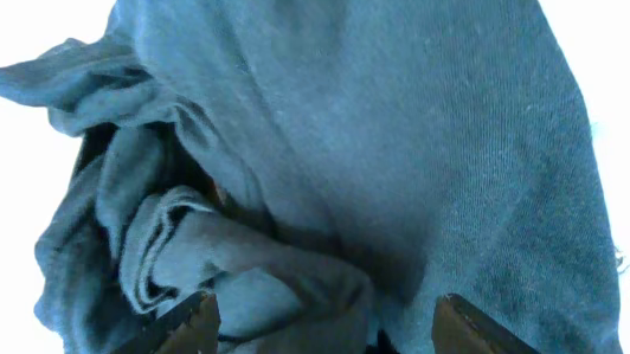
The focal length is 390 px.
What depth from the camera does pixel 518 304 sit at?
11.4 cm

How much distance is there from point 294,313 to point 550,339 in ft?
0.258

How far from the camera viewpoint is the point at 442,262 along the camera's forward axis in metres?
0.107

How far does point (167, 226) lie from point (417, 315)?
8.8cm

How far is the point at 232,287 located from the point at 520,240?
0.086 metres

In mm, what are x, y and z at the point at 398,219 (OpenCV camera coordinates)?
(23, 12, 105)

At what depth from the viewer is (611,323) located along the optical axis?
0.105 metres

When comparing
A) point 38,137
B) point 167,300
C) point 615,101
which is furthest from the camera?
point 38,137

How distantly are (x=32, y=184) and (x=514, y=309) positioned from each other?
0.966ft

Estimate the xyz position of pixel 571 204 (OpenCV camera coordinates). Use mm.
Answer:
(63, 7, 92)

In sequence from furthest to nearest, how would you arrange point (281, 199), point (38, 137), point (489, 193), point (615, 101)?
point (38, 137)
point (615, 101)
point (281, 199)
point (489, 193)

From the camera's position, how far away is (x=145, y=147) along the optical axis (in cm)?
17.2

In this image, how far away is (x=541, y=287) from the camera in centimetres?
10.8

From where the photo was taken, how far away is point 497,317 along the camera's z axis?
117mm

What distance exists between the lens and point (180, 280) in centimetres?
12.4

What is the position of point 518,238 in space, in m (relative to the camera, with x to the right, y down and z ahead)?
(0.055, 0.017, 0.103)

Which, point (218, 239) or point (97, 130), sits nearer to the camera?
point (218, 239)

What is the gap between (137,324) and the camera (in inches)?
6.23

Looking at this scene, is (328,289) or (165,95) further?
(165,95)

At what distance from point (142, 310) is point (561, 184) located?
0.140 meters

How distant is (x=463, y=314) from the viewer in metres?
0.078

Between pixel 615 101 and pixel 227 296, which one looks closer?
pixel 227 296

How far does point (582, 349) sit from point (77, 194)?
0.609 feet
